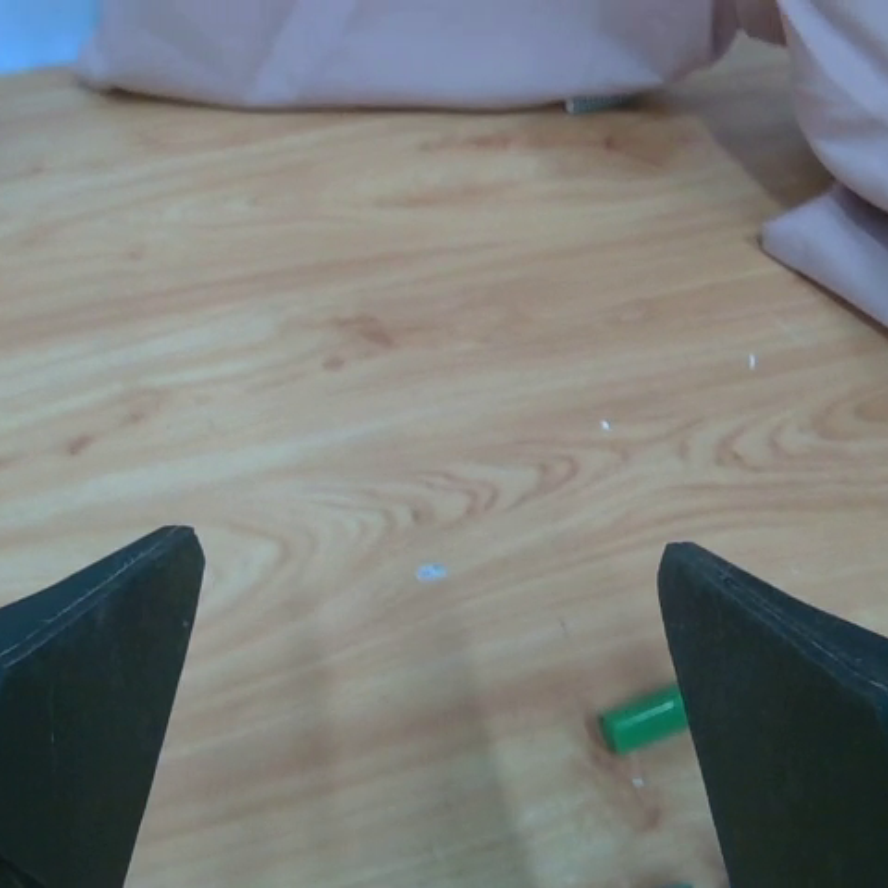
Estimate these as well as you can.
Prompt: Must the jaws be moved left so they line up with the green insert? Return a boolean.
Response: false

